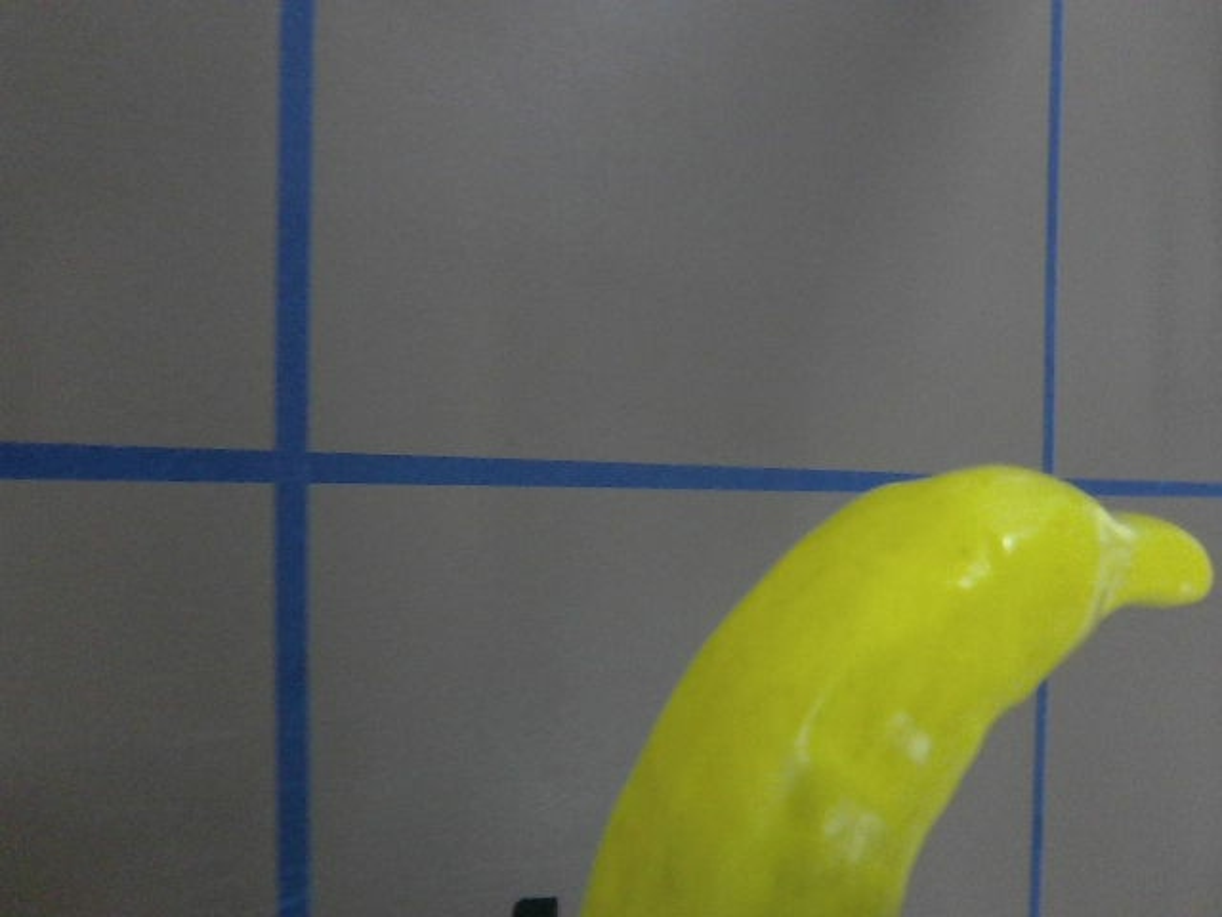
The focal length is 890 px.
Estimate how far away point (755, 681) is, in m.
0.132
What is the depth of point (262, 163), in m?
0.265
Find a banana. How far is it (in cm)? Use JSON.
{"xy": [816, 736], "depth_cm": 12.3}
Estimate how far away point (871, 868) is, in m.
0.122
